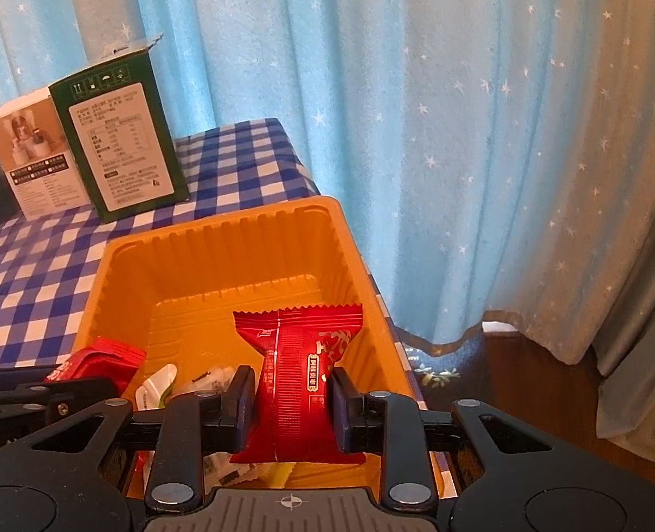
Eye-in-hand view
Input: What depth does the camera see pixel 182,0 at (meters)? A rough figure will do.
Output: 0.60 m
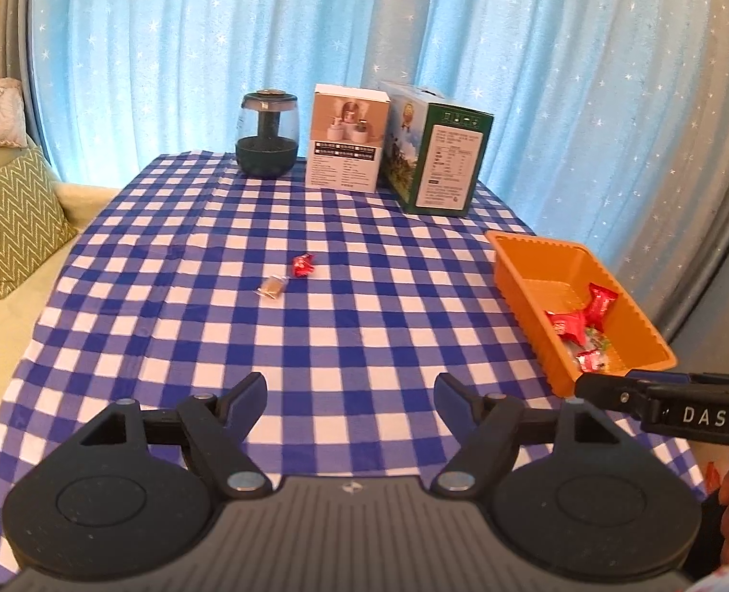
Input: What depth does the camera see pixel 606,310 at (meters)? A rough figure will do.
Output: 0.43 m
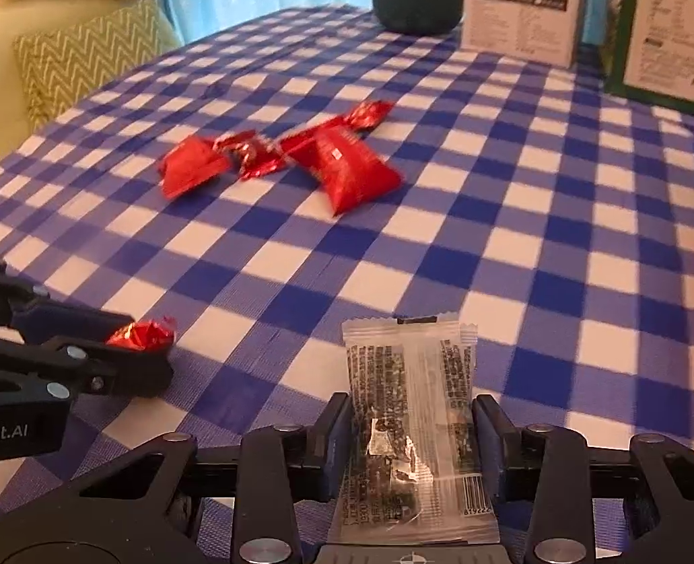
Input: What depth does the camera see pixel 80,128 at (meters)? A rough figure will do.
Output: 0.41 m
